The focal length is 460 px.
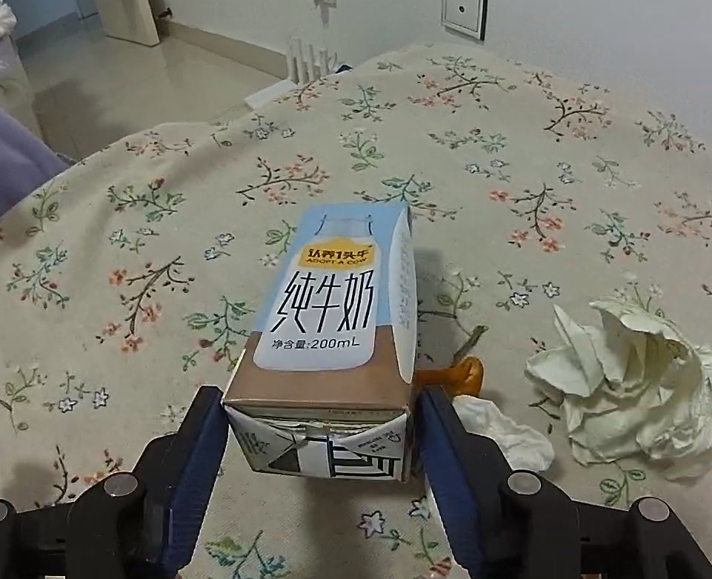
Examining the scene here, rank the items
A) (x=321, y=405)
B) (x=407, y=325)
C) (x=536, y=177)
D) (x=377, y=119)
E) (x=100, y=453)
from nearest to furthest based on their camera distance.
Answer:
(x=321, y=405), (x=407, y=325), (x=100, y=453), (x=536, y=177), (x=377, y=119)

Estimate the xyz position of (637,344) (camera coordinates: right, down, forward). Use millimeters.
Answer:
(82, 16, 114)

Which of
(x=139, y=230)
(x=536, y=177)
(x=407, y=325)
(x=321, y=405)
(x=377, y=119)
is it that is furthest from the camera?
(x=377, y=119)

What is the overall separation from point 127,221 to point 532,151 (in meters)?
0.26

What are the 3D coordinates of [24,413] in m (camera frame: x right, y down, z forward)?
(-0.153, 0.059, 0.166)

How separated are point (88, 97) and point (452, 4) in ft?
4.59

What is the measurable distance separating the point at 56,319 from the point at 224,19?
1412 millimetres

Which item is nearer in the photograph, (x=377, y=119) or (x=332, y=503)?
(x=332, y=503)

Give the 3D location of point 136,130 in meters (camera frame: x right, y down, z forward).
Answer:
(-0.620, -0.456, 1.141)

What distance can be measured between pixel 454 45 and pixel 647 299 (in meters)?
0.33

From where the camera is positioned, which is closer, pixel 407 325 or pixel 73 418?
pixel 407 325

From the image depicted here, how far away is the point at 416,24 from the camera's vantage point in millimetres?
709

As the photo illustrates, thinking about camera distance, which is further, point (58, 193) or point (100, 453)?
point (58, 193)

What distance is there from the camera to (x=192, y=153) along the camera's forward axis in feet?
0.88

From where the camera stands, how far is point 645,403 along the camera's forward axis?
4.71 inches

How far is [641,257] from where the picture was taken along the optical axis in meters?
0.21

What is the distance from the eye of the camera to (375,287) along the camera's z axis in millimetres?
141

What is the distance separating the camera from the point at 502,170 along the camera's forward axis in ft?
0.88

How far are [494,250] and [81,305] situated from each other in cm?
21.5

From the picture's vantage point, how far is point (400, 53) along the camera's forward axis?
0.37 metres

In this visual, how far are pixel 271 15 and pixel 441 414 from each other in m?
1.24

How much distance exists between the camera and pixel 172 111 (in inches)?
46.73

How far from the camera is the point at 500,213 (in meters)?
0.24
